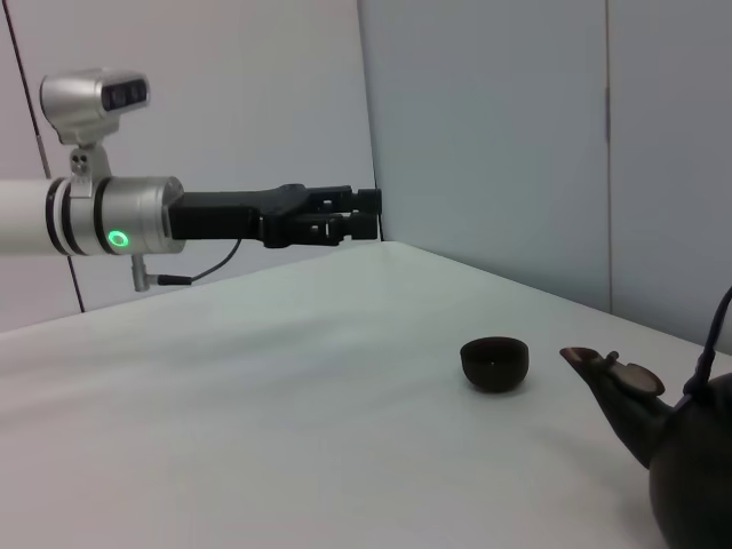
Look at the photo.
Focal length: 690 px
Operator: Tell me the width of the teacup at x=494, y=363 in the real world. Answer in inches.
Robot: 1.9 in
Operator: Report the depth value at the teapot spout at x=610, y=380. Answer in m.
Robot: 0.340 m
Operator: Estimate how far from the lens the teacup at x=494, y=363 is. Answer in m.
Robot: 0.509 m
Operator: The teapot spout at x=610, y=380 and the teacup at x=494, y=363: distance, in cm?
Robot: 17.1 cm
